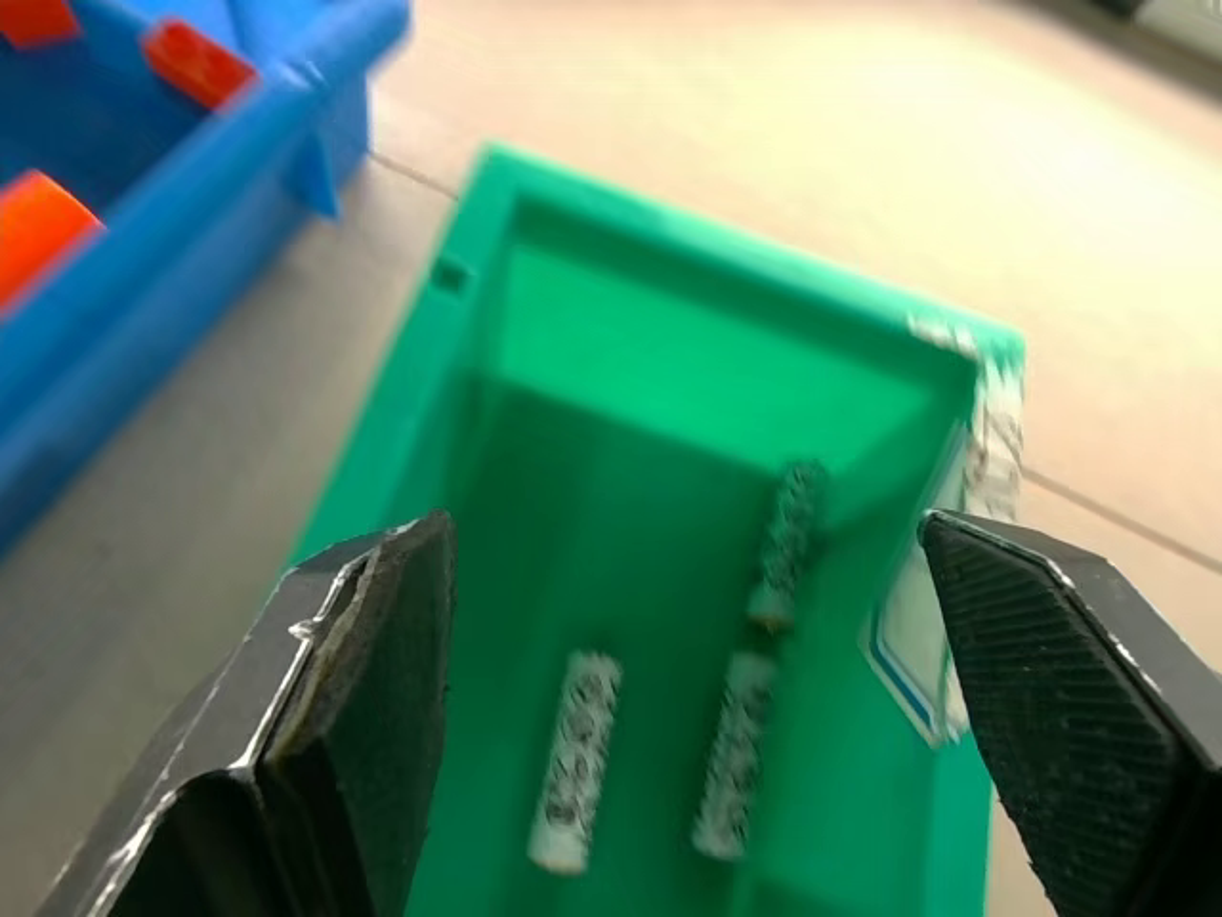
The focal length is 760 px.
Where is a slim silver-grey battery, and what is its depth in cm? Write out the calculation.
Pixel: (562, 831)
Edges: (554, 871), (597, 654)
Apparent size = sqrt((597 - 554)^2 + (871 - 654)^2) = 221 px
Real size: about 4.8 cm
Distance = focal length * real size / apparent size = 760 * 4.8 / 221 = 16.5 cm
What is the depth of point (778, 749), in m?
0.184
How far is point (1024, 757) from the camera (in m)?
0.076
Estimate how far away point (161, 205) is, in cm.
14.9
